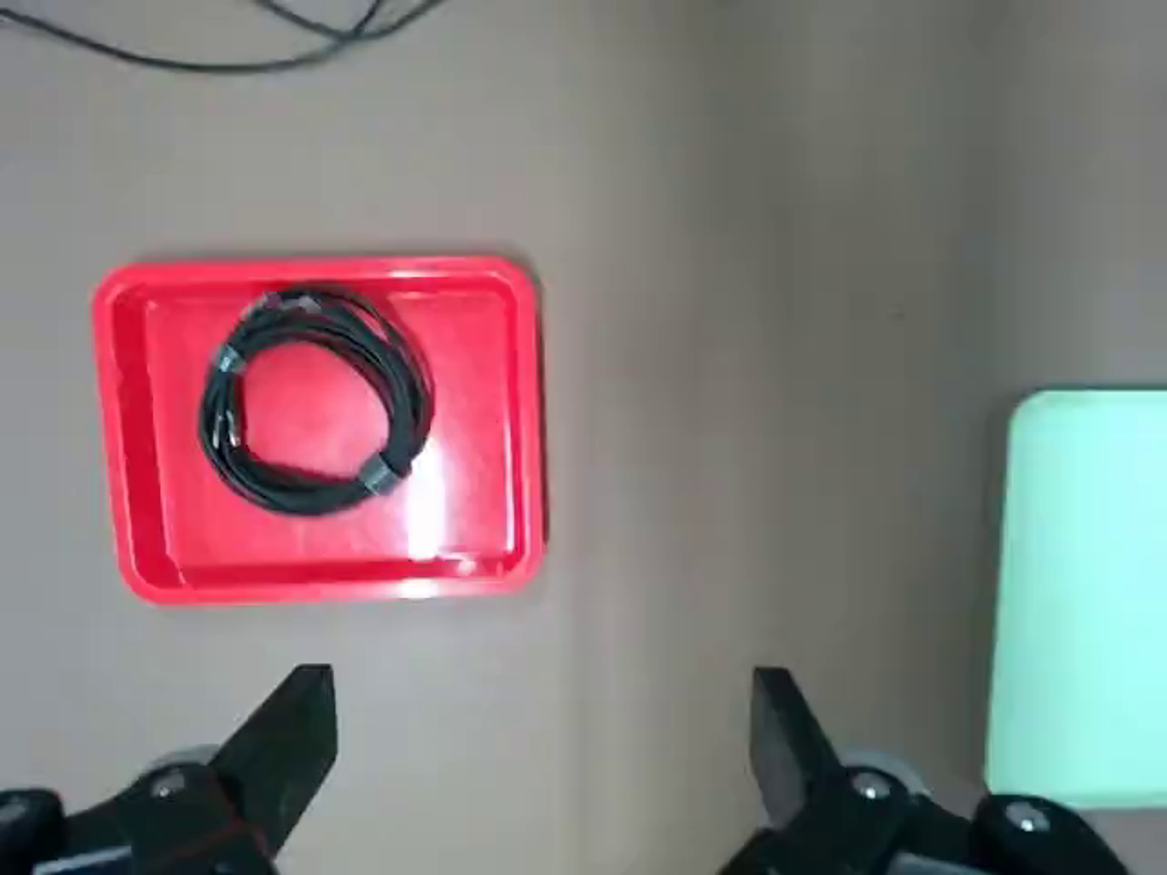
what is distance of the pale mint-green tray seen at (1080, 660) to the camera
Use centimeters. 62.7cm
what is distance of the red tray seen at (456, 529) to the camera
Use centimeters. 58.8cm
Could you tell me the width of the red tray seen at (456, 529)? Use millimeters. 330mm
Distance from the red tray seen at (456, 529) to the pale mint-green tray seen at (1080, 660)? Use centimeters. 56.4cm
